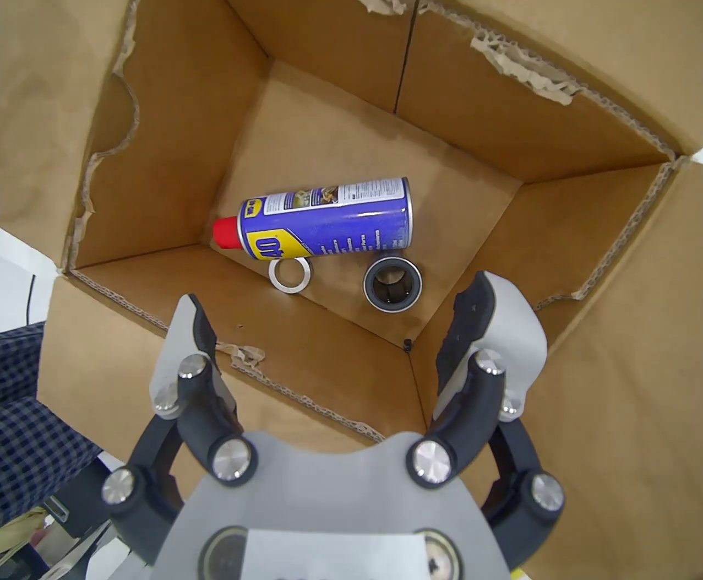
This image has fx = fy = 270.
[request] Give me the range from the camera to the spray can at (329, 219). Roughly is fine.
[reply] 23 centimeters
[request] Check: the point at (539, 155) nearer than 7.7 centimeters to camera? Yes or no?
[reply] no
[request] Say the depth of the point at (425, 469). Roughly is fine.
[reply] 6 centimeters
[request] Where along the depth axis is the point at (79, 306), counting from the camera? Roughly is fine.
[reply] 16 centimeters
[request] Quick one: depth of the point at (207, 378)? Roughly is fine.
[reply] 8 centimeters
